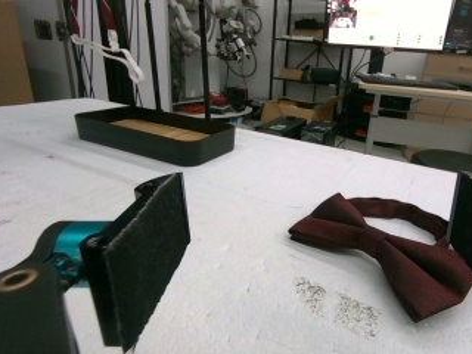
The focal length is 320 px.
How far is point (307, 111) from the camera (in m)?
2.583
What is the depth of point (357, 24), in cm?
160.9
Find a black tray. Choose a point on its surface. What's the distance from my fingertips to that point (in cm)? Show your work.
Where the fingertips would meet: pixel (310, 195), depth ~ 11.2 cm
Black tray: pixel (155, 136), depth ~ 35.8 cm
Forward = object depth - fingertip depth = 35.8 - 11.2 = 24.6 cm
Right of the fingertips ~ -15.3 cm
Down from the fingertips ~ -5.1 cm
Distance = sqrt(forward**2 + right**2 + down**2) = sqrt(24.6**2 + (-15.3)**2 + (-5.1)**2) = 29.4 cm
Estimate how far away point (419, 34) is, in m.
1.574
